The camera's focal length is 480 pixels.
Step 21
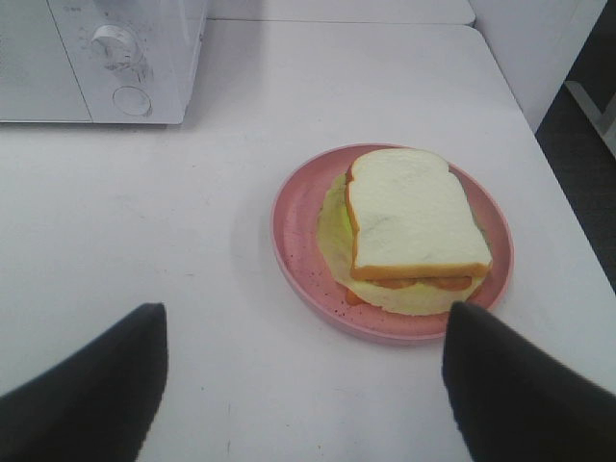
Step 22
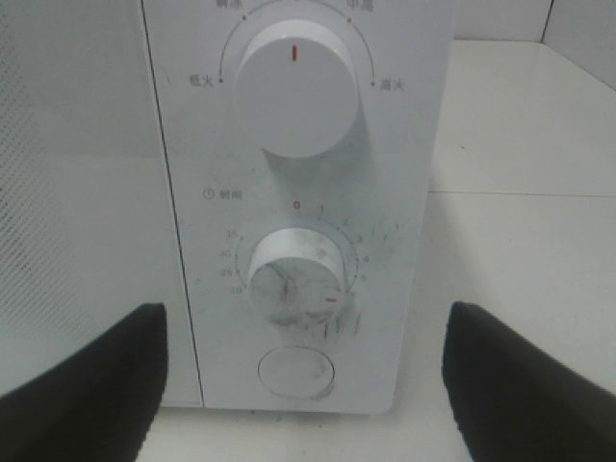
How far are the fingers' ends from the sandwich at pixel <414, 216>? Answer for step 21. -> 29.0 cm.
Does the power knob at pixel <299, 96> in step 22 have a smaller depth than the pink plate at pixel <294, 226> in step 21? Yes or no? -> Yes.
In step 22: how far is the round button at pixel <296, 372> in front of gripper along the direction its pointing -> 8.2 cm.
